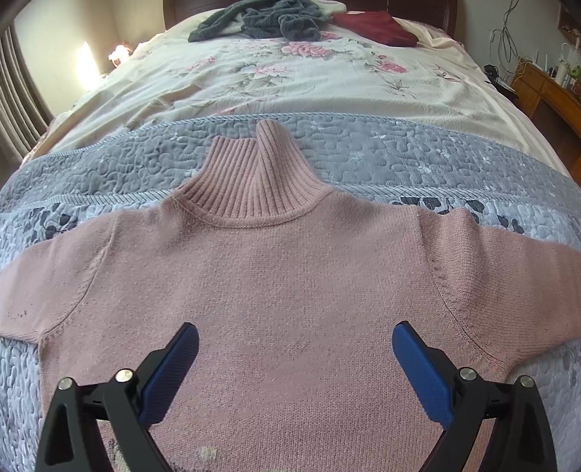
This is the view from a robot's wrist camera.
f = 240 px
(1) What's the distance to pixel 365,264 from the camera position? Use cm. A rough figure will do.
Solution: 21 centimetres
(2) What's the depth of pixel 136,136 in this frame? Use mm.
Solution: 333 millimetres
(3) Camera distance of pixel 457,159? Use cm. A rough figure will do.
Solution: 29 centimetres
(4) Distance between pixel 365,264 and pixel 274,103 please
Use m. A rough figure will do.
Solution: 0.30 metres
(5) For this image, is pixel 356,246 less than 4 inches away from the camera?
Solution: no
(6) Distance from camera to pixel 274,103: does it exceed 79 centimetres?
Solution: no
